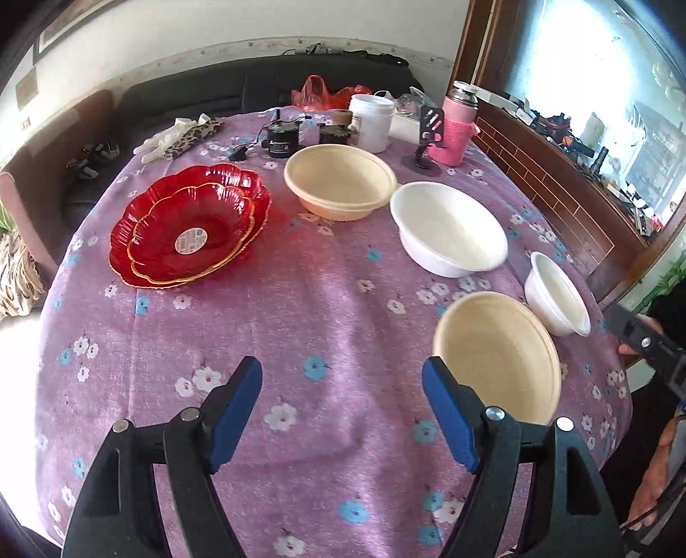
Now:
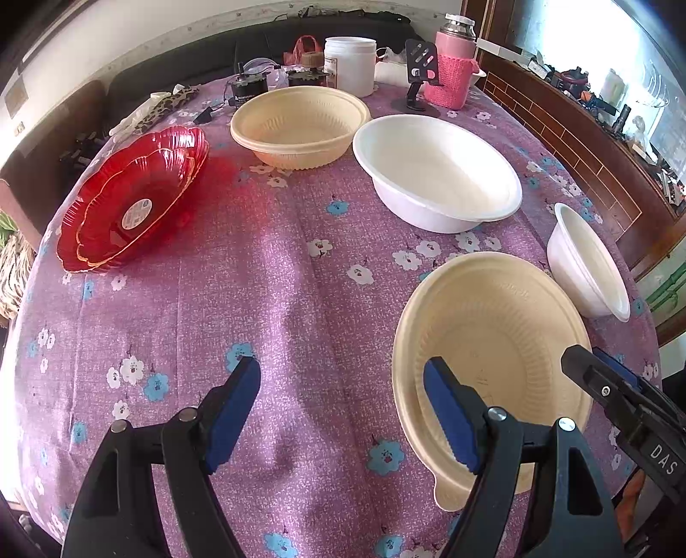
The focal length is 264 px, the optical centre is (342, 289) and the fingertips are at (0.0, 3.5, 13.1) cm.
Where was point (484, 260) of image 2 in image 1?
[482, 297]
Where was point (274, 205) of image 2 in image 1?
[328, 251]
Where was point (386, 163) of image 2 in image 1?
[412, 223]
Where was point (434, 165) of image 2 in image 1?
[444, 225]
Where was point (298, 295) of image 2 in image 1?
[358, 320]
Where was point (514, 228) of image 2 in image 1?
[500, 271]
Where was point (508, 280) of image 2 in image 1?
[498, 311]
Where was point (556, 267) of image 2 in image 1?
[531, 300]
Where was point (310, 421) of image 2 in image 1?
[375, 407]
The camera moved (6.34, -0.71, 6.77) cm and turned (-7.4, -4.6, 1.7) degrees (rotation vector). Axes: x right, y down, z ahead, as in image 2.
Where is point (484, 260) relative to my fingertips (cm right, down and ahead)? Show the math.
Same point in image 1: (482, 297)
Lens distortion: too large to triangulate
Depth by eye ≈ 14.8 cm
Right of the camera ≈ 8.9 cm
Down from the camera ≈ -1.8 cm
From the fingertips = (right, down, depth) − fingertips = (8.9, -1.8, 14.8) − (0.0, 3.5, 13.1) = (8.9, -5.3, 1.7) cm
If I closed now, would that point be between the fingertips? no
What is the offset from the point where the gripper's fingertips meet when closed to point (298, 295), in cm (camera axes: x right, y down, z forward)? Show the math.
Same point in image 1: (358, 320)
Lens distortion: small
Corrected for the turn = (358, 320) rotated by (7.4, 4.6, -1.7) degrees = (380, 285)
Parallax in x = 380 − 298 = 82 px
Pixels from centre = 380 − 342 = 38 px
Depth = (focal length × move right − pixels from centre × move ahead) / parallax = (264 × 6.34 − 38 × 6.77) / 82 = (1673.76 − 257.26) / 82 = 1416.5 / 82 = 17.3 cm
Right of the camera = (x − centre x) × depth / focal length = (298 − 342) × 17.3 / 264 = -2.9 cm
Down from the camera = (y − centre y) × depth / focal length = (295 − 289) × 17.3 / 264 = 0.4 cm
From the fingertips = (right, down, depth) − fingertips = (-2.9, 0.4, 17.3) − (0.0, 3.5, 13.1) = (-2.9, -3.1, 4.2) cm
If I closed now, would that point be between the fingertips? no
